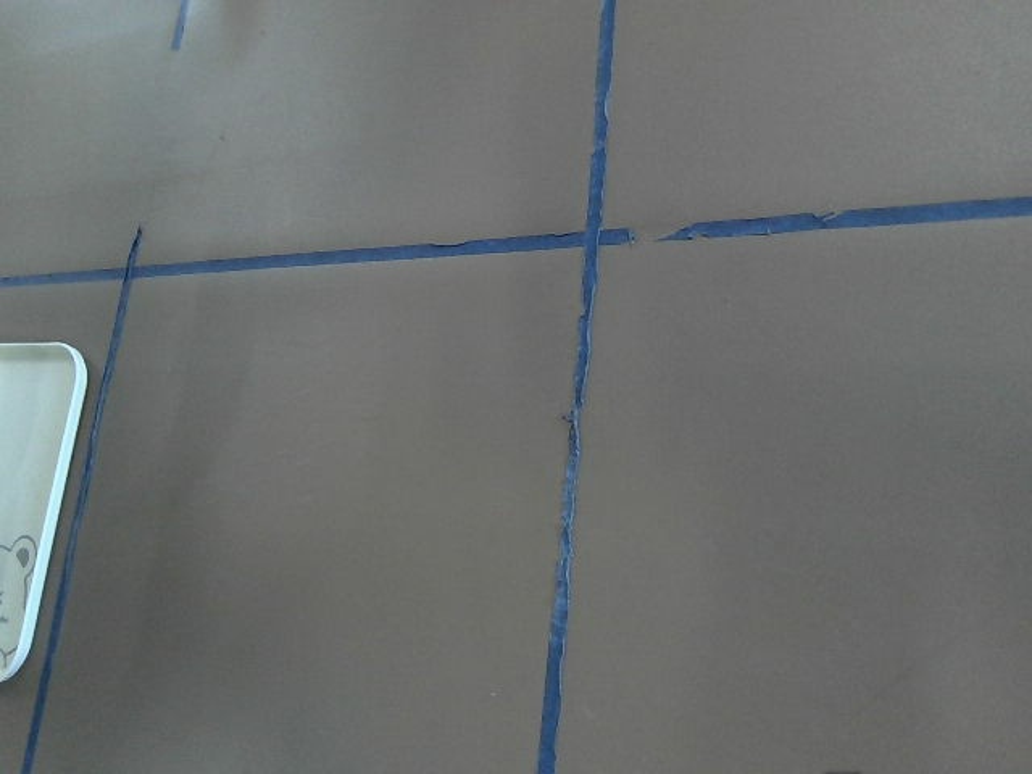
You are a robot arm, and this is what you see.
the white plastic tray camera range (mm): 624
